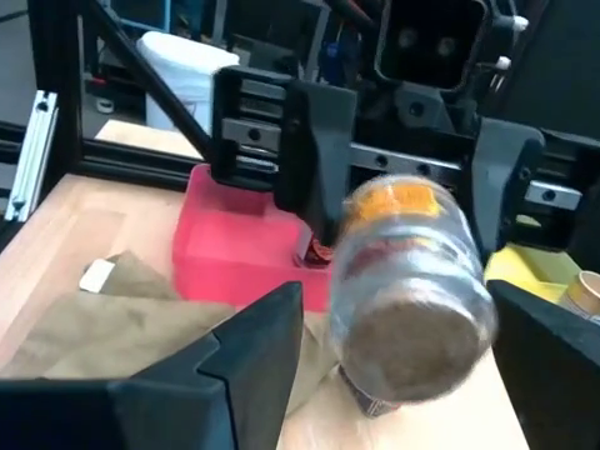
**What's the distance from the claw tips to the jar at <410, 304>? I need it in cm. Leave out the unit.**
2.7

